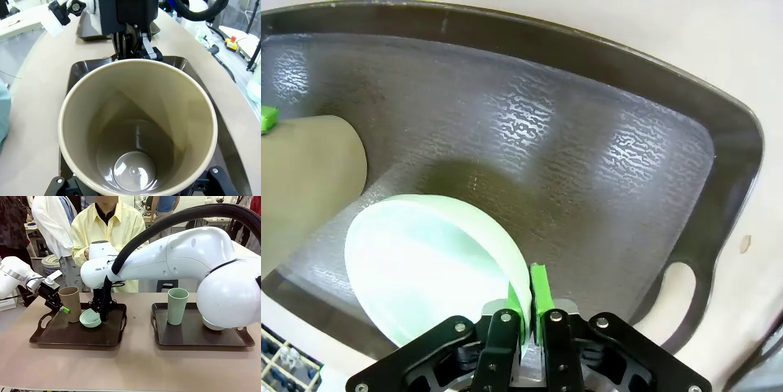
camera range to the tray seen at (571, 124): 15 cm
true distance the tray seen at (571, 124) to the spot at (461, 45): 7 cm
distance between the spot at (581, 188) and the spot at (392, 140): 12 cm
